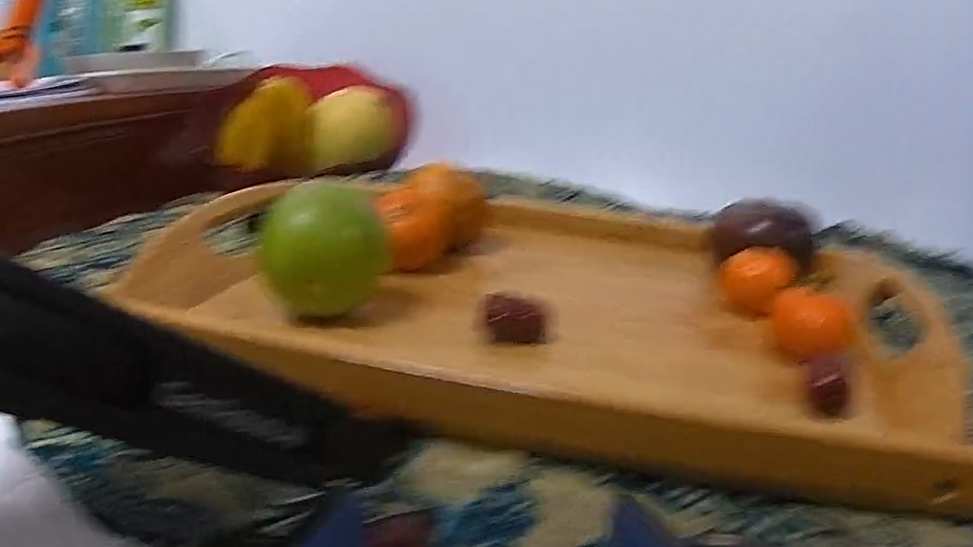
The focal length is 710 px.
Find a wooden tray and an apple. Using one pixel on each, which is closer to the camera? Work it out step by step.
Wooden tray: at (624, 323), depth ~ 32.1 cm
Apple: at (321, 254), depth ~ 27.9 cm
Compare the depths: 27.9 < 32.1
Closer to the camera: apple
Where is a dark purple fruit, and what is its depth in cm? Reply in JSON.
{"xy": [746, 224], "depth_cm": 36.8}
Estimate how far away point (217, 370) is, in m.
0.11
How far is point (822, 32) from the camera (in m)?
0.68
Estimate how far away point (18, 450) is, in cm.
20.6
